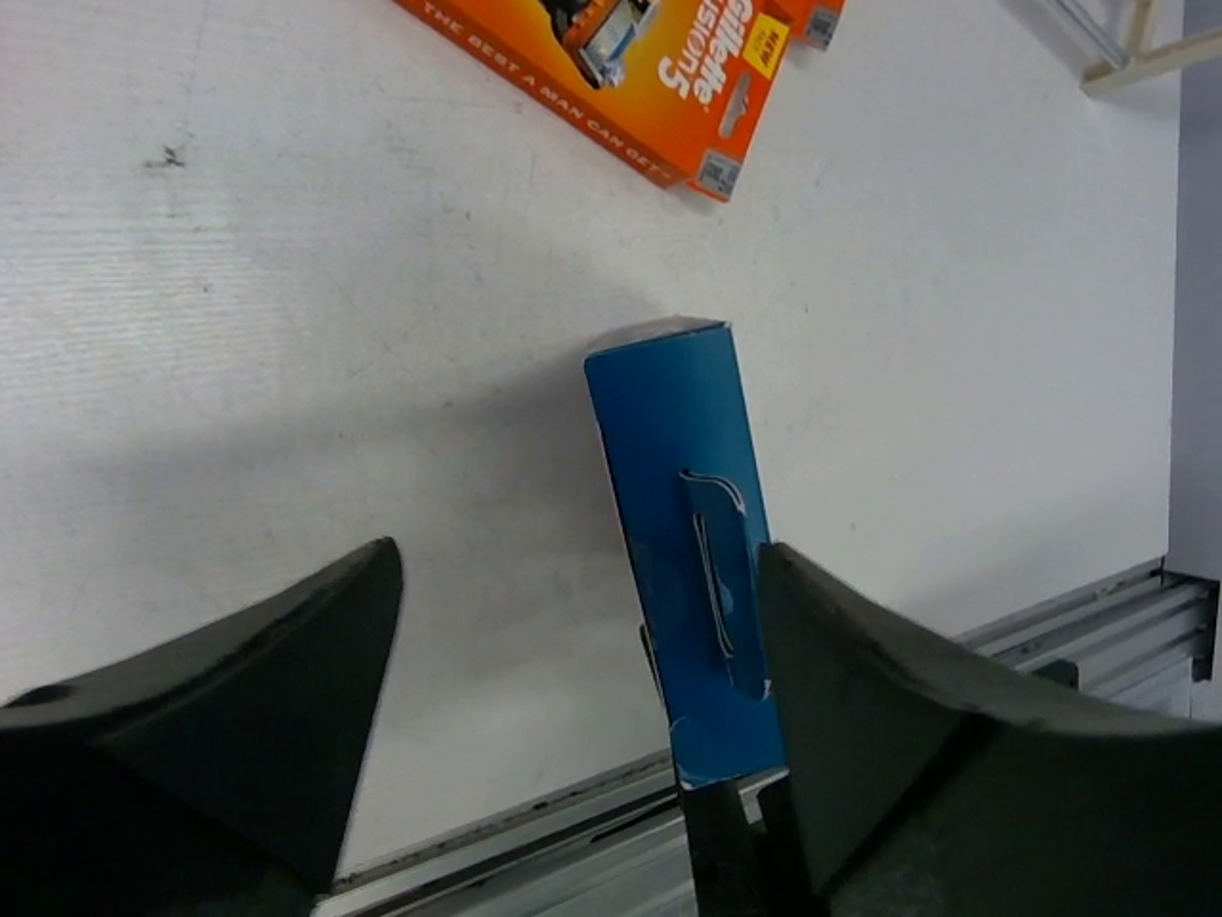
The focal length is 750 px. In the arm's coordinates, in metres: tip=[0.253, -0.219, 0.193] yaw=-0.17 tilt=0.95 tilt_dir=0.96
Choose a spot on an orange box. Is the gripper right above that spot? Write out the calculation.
Orange box: pixel (663, 81)
Where the gripper would land: (372, 483)
Offset right in the image: about 0.119 m
Offset up in the image: about 0.175 m
Image right, in the arm's axes = (cos(yaw), sin(yaw)) = (cos(-0.17), sin(-0.17)) = (0.986, -0.169)
Image up, in the arm's axes = (-sin(yaw), cos(yaw)) = (0.169, 0.986)
Move = offset right * image right + offset up * image up = 0.119 * (0.986, -0.169) + 0.175 * (0.169, 0.986) = (0.147, 0.152) m
Target = tip + move = (0.253, -0.219) + (0.147, 0.152) = (0.400, -0.067) m
Distance to move = sqrt(0.147^2 + 0.152^2) = 0.211 m
Lined up (within 0.02 m)? 0.211 >= 0.02, so no
